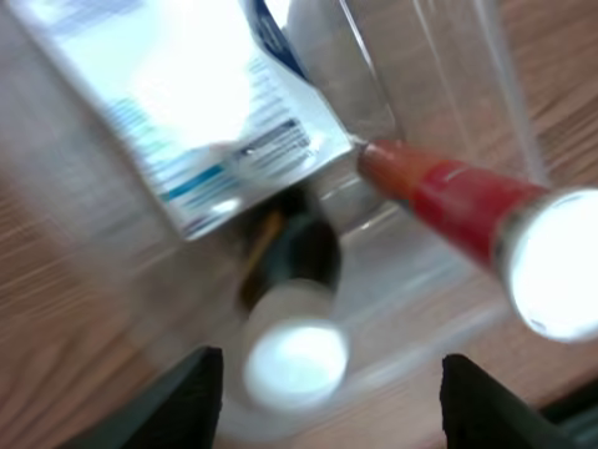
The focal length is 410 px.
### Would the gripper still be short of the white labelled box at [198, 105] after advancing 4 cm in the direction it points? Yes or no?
yes

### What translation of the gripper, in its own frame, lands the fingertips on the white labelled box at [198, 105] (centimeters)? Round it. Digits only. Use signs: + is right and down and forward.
[-5, -5, 9]

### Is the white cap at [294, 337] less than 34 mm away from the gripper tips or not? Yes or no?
yes

